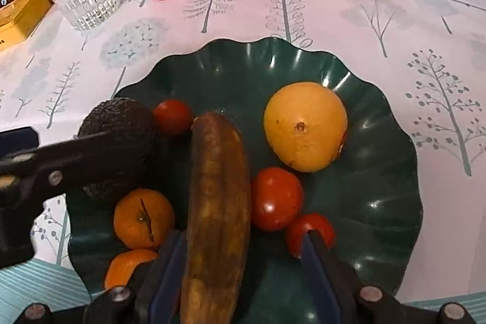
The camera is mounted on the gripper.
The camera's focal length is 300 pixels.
### In cm, what is the displacement from the camera's optical center to the avocado? Use the axes x forward, y right, z up.
(17.2, -7.5, 2.7)

